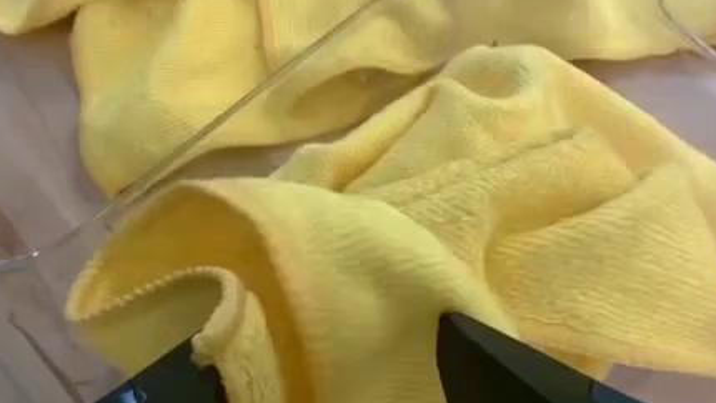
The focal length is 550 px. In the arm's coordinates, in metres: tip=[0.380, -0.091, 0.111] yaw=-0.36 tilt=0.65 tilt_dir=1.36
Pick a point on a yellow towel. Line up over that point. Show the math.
Yellow towel: at (505, 270)
Where the gripper would land: (357, 345)
Offset right in the picture ≈ 0.037 m
Offset up in the picture ≈ 0.021 m
Picture right, in the arm's axes = (cos(yaw), sin(yaw)) = (cos(-0.36), sin(-0.36)) = (0.936, -0.352)
Picture up, in the arm's axes = (-sin(yaw), cos(yaw)) = (0.352, 0.936)
Move = offset right × picture right + offset up × picture up = 0.037 × (0.936, -0.352) + 0.021 × (0.352, 0.936) = (0.042, 0.007) m
New position = tip + move = (0.380, -0.091) + (0.042, 0.007) = (0.422, -0.084) m
Length of the move = √(0.042² + 0.007²) = 0.043 m
Lined up before moving (within 0.02 m)? 0.043 ≥ 0.02, so no
